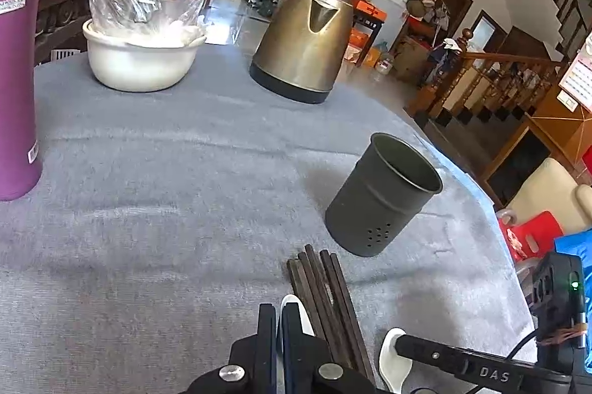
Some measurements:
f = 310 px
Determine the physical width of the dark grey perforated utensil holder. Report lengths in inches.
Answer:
2.8 inches.
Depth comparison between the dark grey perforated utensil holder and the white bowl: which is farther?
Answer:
The white bowl.
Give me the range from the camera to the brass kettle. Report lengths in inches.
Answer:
16.4 inches.
